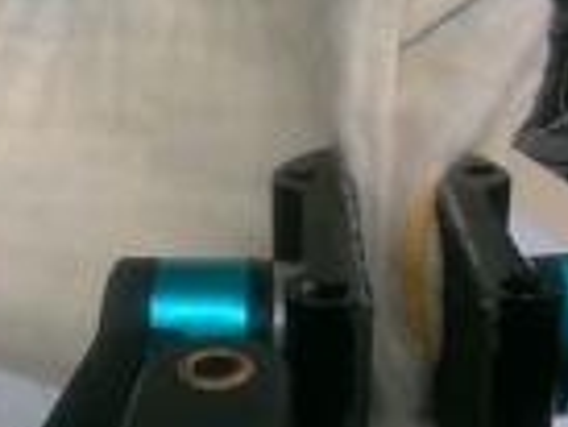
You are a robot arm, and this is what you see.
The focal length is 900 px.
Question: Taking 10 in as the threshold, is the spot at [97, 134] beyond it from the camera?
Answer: No.

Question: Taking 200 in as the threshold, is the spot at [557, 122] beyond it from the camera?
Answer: No.

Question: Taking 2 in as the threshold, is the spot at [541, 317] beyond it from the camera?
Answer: Yes.

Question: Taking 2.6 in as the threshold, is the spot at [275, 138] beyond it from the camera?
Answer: Yes.

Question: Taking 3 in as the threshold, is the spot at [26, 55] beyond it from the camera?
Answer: Yes.

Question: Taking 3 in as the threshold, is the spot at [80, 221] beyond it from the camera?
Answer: Yes.

